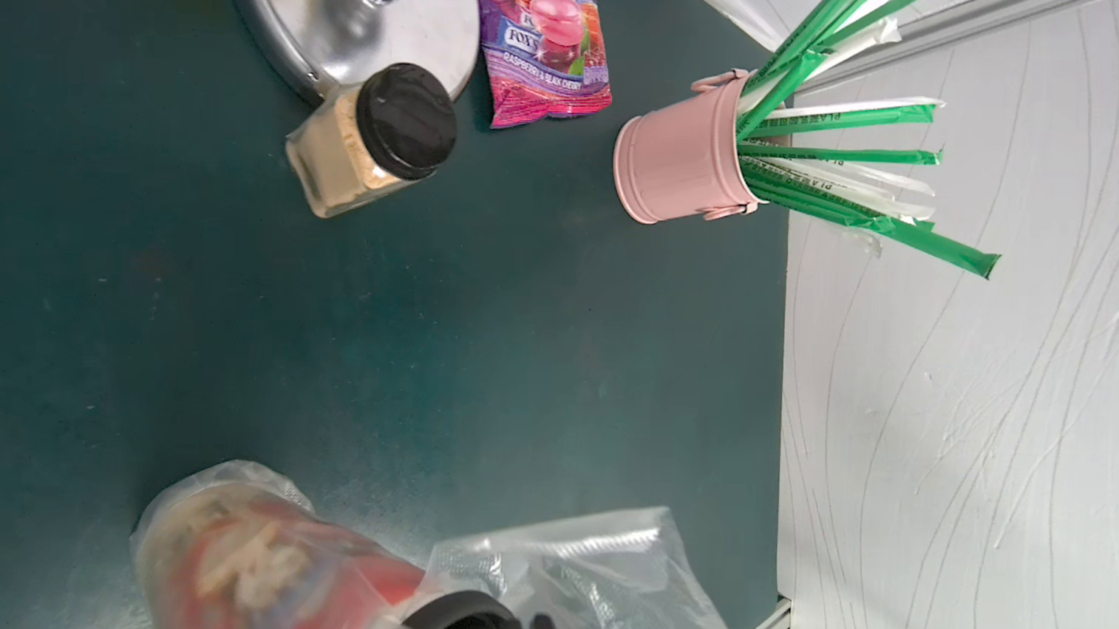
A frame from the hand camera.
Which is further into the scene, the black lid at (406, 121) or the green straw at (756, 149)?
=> Looking at the black lid at (406, 121) and the green straw at (756, 149), the one further back is the green straw.
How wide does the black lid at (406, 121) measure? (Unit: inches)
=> The true width of the black lid at (406, 121) is 1.7 inches.
